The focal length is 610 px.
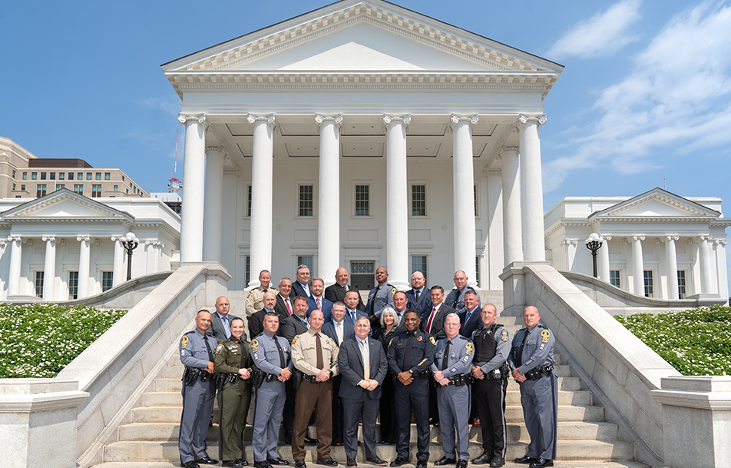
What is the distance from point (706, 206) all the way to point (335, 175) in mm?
39512

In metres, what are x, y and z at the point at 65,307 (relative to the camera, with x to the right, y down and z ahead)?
(-8.31, 2.04, 16.78)

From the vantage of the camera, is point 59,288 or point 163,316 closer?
point 163,316

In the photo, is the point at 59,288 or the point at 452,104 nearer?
the point at 452,104

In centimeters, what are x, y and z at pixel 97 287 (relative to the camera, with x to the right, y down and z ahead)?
(-2275, 450, 5149)

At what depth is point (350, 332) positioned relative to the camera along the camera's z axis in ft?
31.7

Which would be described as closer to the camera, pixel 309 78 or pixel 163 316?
pixel 163 316

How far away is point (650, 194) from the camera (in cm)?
4807

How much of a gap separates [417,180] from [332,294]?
23177 mm

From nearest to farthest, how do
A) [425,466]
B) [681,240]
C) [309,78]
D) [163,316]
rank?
[425,466] → [163,316] → [309,78] → [681,240]

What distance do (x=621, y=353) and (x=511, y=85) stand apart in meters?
20.0

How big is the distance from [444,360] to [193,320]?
707cm

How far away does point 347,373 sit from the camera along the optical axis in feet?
28.5

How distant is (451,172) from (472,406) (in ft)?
85.3

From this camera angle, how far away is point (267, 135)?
27.0 metres

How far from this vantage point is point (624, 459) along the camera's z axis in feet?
28.8

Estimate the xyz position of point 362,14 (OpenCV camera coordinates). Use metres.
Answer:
(-0.16, -10.10, 27.97)

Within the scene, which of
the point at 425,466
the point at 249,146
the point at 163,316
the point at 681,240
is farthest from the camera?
the point at 681,240

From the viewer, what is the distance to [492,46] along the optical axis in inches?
1068

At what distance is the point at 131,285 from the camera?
1916cm

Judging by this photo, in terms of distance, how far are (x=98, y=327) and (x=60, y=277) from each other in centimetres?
4273

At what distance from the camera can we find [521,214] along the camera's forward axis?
91.1ft

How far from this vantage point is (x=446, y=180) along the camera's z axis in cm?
3439
